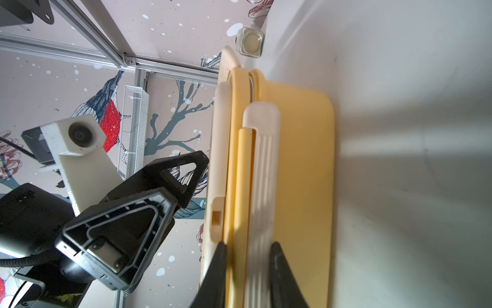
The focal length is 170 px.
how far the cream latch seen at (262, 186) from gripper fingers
3.9 cm
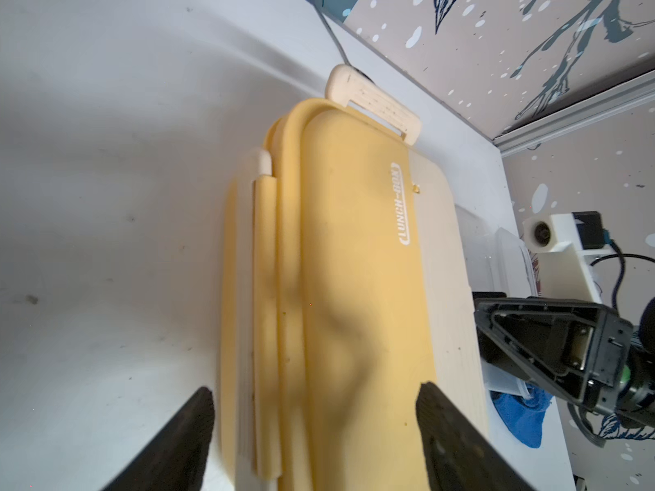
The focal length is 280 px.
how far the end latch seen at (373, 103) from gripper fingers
15.0 cm
